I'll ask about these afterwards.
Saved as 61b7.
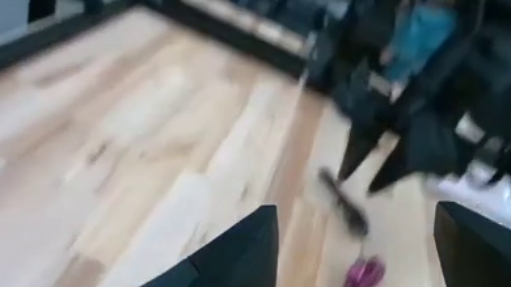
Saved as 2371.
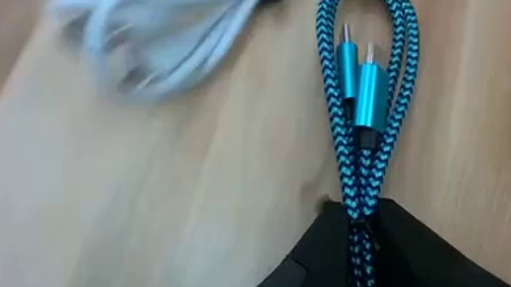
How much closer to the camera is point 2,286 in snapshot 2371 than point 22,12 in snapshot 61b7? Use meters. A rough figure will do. 2.07 m
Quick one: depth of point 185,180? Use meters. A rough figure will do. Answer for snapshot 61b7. about 0.48 m
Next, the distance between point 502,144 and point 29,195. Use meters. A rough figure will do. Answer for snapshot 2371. about 0.13 m
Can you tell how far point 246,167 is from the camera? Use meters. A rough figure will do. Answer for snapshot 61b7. about 0.53 m
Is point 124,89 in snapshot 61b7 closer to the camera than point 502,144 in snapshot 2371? no
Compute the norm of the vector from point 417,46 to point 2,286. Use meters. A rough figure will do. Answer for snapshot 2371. about 0.13 m
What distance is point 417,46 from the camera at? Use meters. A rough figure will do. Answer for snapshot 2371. about 0.12 m
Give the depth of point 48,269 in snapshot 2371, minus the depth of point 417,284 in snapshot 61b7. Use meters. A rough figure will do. -0.34 m
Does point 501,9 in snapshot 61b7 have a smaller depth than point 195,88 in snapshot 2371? no
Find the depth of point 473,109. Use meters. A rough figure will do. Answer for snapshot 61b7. about 0.35 m
